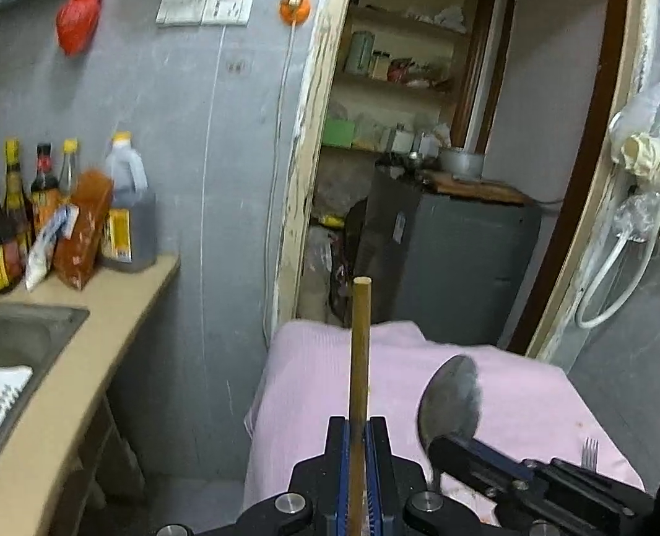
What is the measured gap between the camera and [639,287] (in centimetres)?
72.5

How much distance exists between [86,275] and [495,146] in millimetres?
1716

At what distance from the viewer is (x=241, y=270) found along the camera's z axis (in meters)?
0.772

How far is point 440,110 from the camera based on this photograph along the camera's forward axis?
6.377ft

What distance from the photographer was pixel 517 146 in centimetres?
144.5

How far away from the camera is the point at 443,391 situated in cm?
17.6

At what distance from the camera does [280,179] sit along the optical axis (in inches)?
27.90

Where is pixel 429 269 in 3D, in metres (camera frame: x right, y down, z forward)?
(0.316, 0.001, 1.194)

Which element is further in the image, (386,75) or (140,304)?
(386,75)

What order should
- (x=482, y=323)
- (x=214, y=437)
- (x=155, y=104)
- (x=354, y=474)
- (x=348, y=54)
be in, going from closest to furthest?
(x=354, y=474)
(x=155, y=104)
(x=214, y=437)
(x=482, y=323)
(x=348, y=54)

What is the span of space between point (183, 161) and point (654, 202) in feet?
3.179

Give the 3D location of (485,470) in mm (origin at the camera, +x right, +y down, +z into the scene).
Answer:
(69, 88, 141)

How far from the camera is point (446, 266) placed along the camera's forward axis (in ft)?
3.933

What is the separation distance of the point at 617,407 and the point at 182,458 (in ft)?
4.053

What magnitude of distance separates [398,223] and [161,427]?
960 mm

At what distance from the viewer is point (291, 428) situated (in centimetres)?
37.3

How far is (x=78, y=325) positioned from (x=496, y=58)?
2.003 m

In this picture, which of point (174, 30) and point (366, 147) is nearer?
point (174, 30)

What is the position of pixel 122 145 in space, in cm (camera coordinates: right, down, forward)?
(-36.4, -22.9, 58.1)

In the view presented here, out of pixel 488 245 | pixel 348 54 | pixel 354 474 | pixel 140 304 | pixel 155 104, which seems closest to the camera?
pixel 354 474

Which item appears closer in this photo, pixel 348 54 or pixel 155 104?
pixel 155 104

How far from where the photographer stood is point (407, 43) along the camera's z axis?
1792mm

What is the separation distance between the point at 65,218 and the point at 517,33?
1.915 metres
